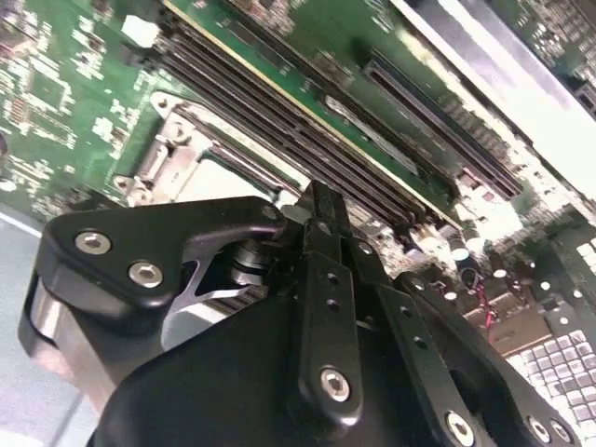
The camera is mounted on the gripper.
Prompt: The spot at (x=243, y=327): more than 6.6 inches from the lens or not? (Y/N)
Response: N

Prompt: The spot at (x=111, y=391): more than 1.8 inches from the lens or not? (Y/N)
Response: Y

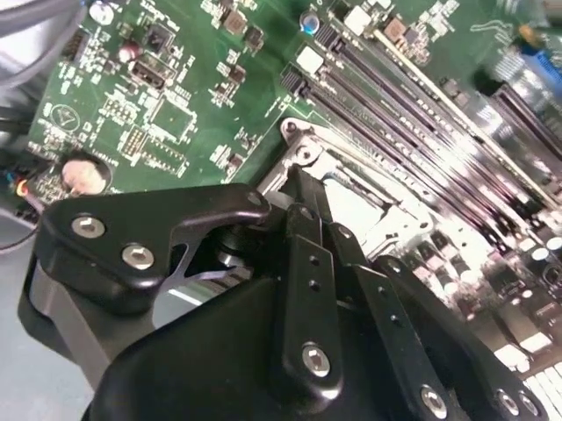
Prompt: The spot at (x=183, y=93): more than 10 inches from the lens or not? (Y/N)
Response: N

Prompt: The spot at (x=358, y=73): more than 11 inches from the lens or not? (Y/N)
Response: N

